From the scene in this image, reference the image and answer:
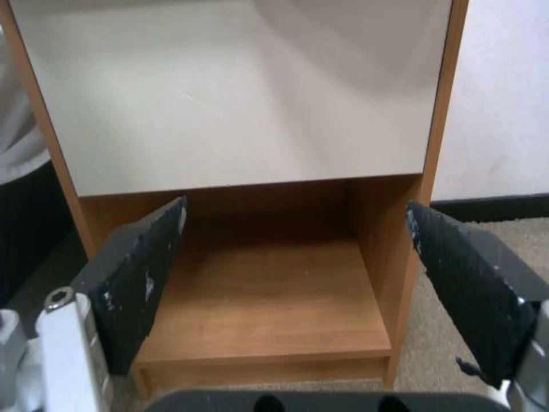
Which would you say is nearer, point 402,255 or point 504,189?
point 402,255

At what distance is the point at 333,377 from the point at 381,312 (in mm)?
104

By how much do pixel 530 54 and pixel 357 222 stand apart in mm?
410

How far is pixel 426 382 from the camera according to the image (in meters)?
0.42

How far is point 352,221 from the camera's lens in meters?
0.58

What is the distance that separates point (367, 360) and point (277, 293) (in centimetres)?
15.8

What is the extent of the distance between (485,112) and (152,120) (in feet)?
2.10

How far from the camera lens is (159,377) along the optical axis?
430 mm

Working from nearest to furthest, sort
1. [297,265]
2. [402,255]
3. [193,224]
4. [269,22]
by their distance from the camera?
[269,22], [402,255], [297,265], [193,224]

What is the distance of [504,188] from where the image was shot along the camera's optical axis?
63.6 centimetres

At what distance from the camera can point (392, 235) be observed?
36.7 cm

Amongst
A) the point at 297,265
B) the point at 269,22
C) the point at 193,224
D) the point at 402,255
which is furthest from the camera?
the point at 193,224

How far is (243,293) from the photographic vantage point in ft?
1.56

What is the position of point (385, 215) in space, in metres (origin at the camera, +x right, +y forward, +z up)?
(0.157, 0.391, -0.010)

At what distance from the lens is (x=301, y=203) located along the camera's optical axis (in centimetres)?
63.8

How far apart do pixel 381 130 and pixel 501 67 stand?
18.34 inches

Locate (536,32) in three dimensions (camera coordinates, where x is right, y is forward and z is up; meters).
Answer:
(0.491, 0.512, 0.242)

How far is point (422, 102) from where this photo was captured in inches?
9.73

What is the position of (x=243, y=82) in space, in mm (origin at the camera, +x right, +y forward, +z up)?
(-26, 240, 80)

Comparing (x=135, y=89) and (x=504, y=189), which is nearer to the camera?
(x=135, y=89)

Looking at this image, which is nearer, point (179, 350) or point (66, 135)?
point (66, 135)

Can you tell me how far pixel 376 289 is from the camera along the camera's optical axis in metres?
0.44

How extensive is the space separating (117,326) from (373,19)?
23.4cm
